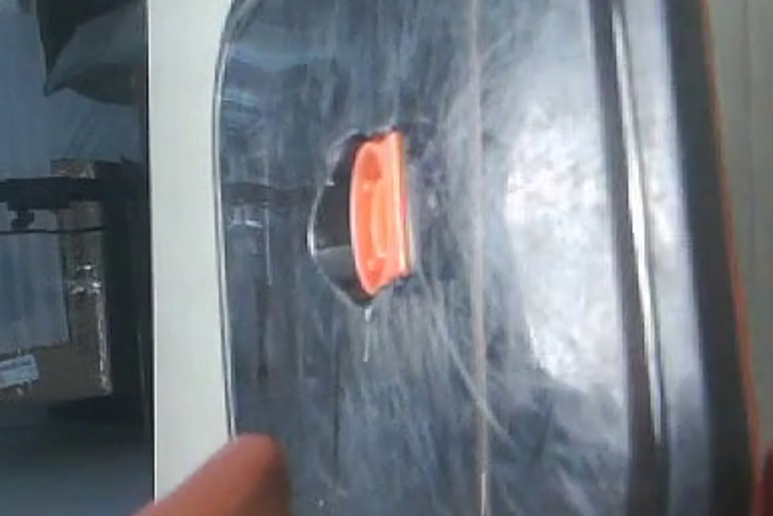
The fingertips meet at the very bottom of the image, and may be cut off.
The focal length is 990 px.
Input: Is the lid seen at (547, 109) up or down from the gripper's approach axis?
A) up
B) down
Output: A
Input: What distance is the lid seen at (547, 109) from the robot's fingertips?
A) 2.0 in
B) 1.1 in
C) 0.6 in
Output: A
